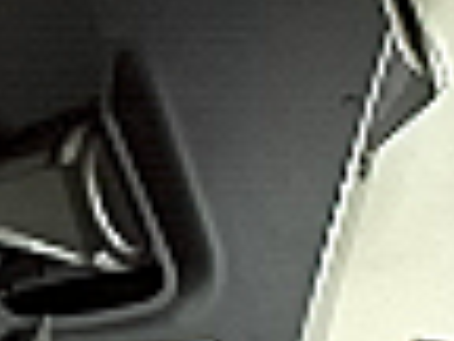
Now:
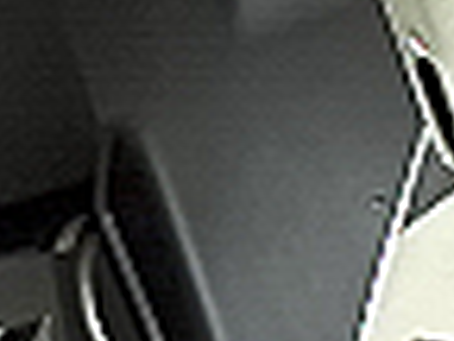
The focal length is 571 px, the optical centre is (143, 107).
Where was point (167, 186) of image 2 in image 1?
[164, 95]
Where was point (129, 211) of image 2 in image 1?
[129, 116]
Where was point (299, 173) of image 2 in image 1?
[281, 78]
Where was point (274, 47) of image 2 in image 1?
out of view
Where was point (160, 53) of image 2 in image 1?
out of view
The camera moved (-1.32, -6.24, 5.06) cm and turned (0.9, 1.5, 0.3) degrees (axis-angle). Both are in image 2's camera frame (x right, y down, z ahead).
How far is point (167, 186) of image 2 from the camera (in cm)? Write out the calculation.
In image 1: (164, 95)
Lens distortion: small
With the camera's turn undone = (164, 95) rotated by (-0.9, -1.5, -0.3) degrees = (149, 104)
Disparity in y = 104 - 186 = -82 px
Pixels from centre = 104 - 107 = -3 px
Depth = (focal length × move down - pixels from centre × move ahead) / disparity = (571 × (-6.24) - (-3) × 5.06) / (-82) = (-3563.04 - (-15.18)) / (-82) = -3547.86 / (-82) = 43.3 cm
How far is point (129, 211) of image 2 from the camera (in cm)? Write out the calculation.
In image 1: (129, 116)
Lens distortion: small
With the camera's turn undone = (129, 116) rotated by (-0.9, -1.5, -0.3) degrees = (114, 125)
Disparity in y = 125 - 211 = -86 px
Pixels from centre = 125 - 107 = 18 px
Depth = (focal length × move down - pixels from centre × move ahead) / disparity = (571 × (-6.24) - 18 × 5.06) / (-86) = (-3563.04 - 91.08) / (-86) = -3654.12 / (-86) = 42.5 cm
